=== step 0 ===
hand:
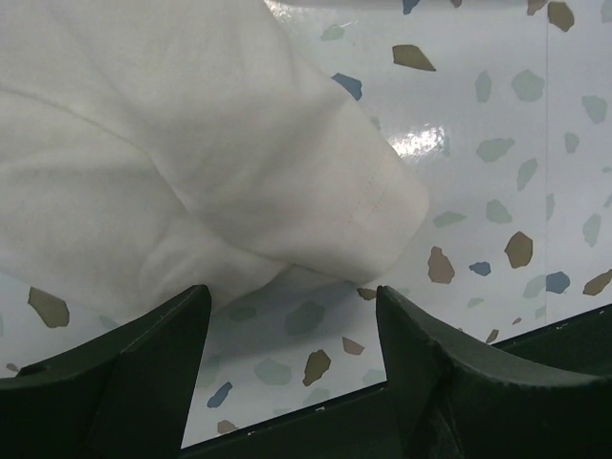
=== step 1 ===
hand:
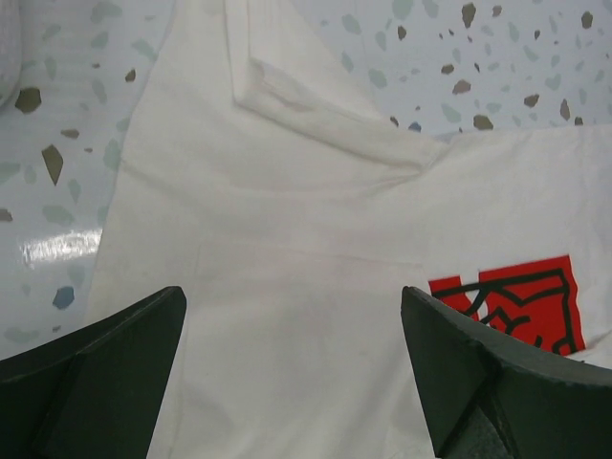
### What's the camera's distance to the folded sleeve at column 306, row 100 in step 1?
Approx. 29.6 cm.

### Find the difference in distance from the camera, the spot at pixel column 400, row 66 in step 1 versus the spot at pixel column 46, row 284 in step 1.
Approx. 7.4 cm.

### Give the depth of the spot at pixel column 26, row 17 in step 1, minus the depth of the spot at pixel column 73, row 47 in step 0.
13.5 cm.

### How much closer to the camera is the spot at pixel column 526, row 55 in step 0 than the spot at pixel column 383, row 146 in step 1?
16.6 cm.

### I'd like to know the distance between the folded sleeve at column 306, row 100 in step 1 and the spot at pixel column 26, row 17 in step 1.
Approx. 19.8 cm.

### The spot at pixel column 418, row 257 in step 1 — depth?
Approx. 31.2 cm.

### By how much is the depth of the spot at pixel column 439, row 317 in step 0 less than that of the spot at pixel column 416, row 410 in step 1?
12.2 cm.

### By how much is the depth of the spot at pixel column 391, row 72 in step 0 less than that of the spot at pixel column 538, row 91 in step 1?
21.7 cm.

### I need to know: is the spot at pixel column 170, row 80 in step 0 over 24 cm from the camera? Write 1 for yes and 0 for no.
0

